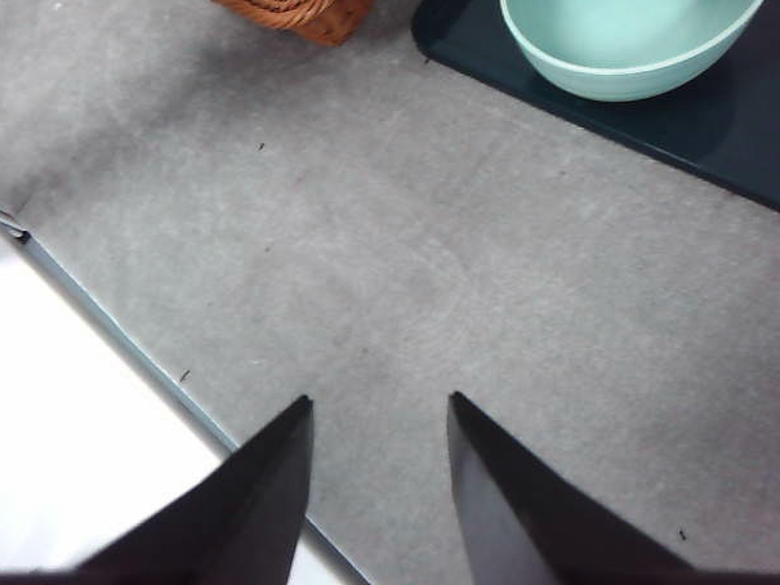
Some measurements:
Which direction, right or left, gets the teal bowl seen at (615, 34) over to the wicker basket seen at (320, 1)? left
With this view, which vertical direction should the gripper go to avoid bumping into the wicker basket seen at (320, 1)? down
